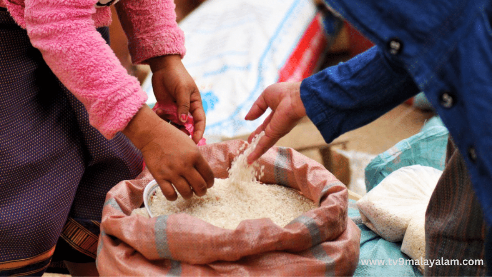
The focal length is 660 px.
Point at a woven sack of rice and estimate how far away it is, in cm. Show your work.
Pixel: (242, 242)
Opposite edges: (100, 238), (350, 221)
Size in the image = √((350 − 100)² + (238 − 221)²) = 251 px
True size ≈ 41.0 cm
Distance from the camera = focal length × true size ÷ size in the image = 660 × 41.0 ÷ 251 = 107.8 cm
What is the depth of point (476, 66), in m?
0.843
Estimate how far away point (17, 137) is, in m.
1.254
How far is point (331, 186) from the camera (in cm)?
117.0
